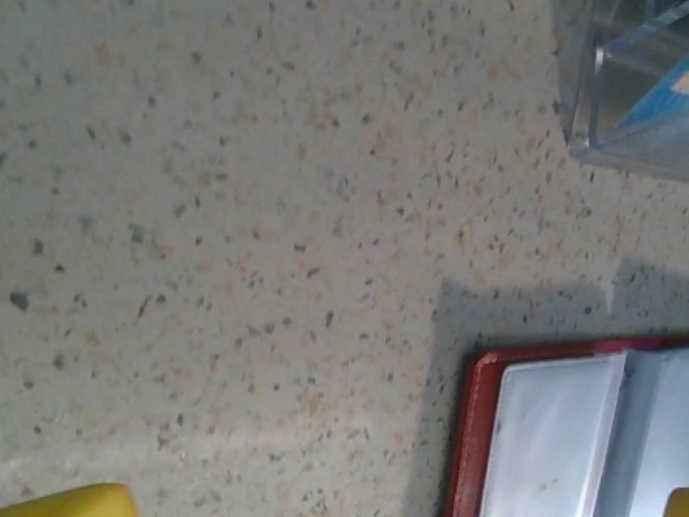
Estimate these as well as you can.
(1) Report the depth value at the spot at pixel (14, 242).
(a) 12.9 centimetres
(b) 22.0 centimetres
Solution: a
(2) Tell me if the spot at pixel (256, 441) is beyond 30 centimetres from the camera.
(a) No
(b) Yes
Solution: a
(3) What's the difference between how far the spot at pixel (250, 150) is and how far the spot at pixel (20, 160) is from the camera?
(a) 3.2 centimetres
(b) 2.0 centimetres
Solution: b
(4) What's the depth of the spot at pixel (164, 107) in this frame?
(a) 13.7 centimetres
(b) 23.9 centimetres
Solution: a
(5) Depth of the spot at pixel (30, 335) from the viewer?
(a) 13.3 centimetres
(b) 9.2 centimetres
(c) 19.3 centimetres
Solution: a
(6) How far does the spot at pixel (336, 33) lie from the point of view of this shot?
(a) 21.4 centimetres
(b) 15.1 centimetres
Solution: b
